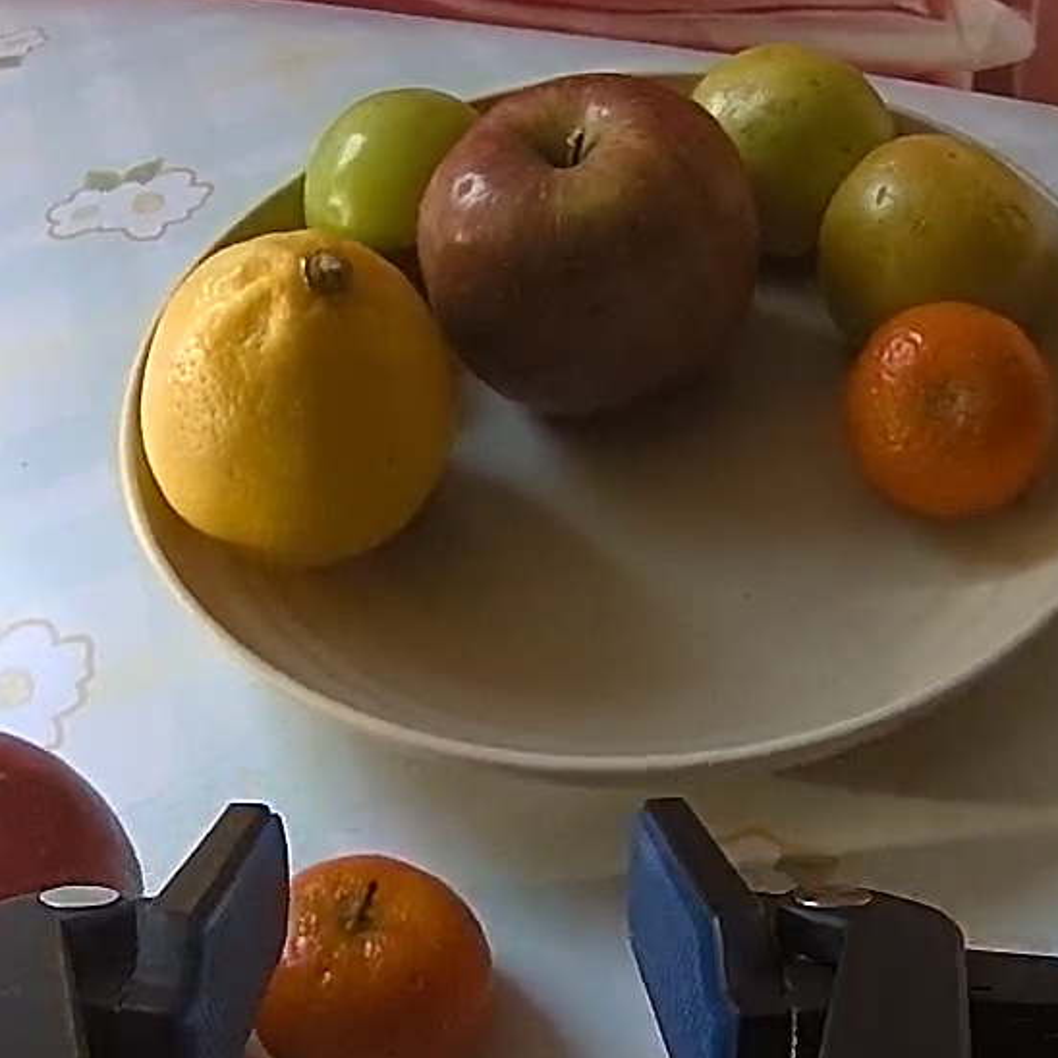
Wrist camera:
### Which is narrower in reality: the orange near column 946, row 387 or the lemon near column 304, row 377?
the orange

### Which is it in the photo: is the lemon to the left or to the right of the orange near column 946, row 387?
left

### The lemon: which way does the red apple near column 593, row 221 have to move to get there, right or left?
left

### Image-space vertical direction needed to move the red apple onto the orange near column 946, row 387: up or down?
down

